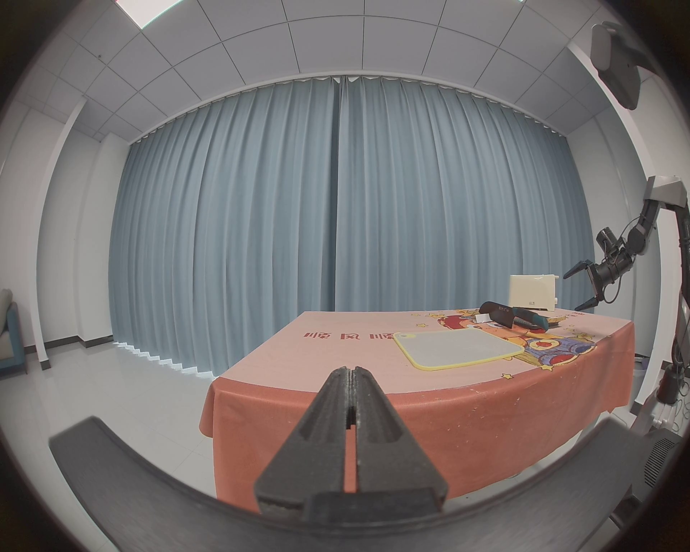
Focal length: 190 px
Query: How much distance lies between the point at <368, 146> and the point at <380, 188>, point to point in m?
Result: Approximately 0.37 meters.
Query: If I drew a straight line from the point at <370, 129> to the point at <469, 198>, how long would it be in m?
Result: Approximately 0.96 meters.
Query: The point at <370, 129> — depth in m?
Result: Approximately 1.25 meters.
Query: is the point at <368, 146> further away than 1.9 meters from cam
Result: No.
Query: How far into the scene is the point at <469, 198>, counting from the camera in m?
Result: Approximately 1.23 meters.
